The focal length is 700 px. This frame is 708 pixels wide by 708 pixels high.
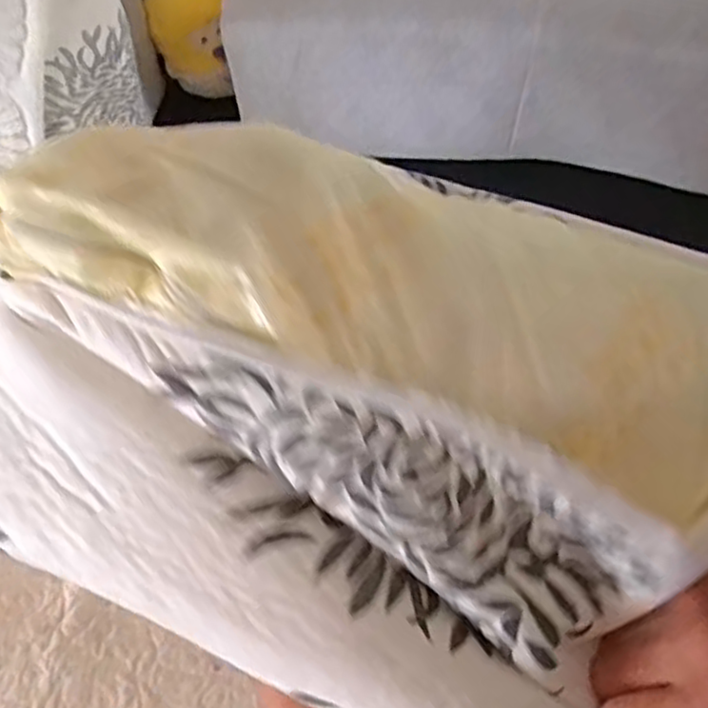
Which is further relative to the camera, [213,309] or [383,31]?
[383,31]

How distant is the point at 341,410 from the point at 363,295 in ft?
0.182

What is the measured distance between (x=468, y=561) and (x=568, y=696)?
78 millimetres

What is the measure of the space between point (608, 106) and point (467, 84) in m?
0.177

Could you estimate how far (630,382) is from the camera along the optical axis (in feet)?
1.061

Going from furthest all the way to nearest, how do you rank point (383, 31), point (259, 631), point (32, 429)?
point (383, 31), point (32, 429), point (259, 631)

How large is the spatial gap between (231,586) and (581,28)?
744 millimetres

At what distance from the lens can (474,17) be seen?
785 millimetres

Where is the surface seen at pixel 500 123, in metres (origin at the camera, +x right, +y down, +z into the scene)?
(0.189, -0.299, 0.886)

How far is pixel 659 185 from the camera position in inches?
37.04

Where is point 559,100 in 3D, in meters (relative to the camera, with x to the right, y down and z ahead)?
(0.252, -0.312, 0.839)

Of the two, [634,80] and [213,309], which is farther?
[634,80]

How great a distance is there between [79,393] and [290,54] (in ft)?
1.997

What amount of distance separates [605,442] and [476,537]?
0.247ft

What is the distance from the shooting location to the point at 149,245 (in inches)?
12.05

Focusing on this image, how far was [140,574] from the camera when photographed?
1.001ft

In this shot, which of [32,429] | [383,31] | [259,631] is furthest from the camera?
[383,31]

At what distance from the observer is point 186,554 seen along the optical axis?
0.301 meters

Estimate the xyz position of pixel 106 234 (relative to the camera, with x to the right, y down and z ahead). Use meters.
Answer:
(-0.108, -0.052, 0.309)

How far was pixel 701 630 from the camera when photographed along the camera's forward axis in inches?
11.40

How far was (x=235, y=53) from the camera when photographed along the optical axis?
32.11 inches

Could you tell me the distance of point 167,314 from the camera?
0.310m
